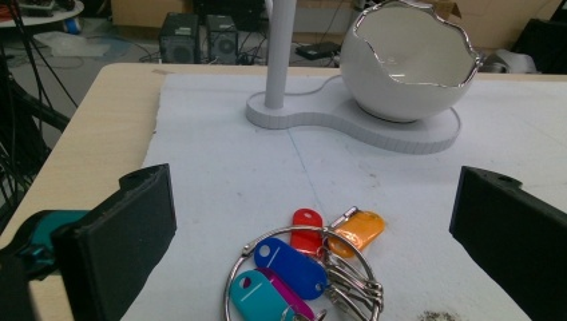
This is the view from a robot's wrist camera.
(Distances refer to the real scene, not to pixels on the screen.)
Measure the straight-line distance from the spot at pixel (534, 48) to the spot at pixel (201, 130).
3303 mm
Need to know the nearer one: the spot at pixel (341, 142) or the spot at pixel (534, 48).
the spot at pixel (341, 142)
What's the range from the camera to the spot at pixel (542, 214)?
63 mm
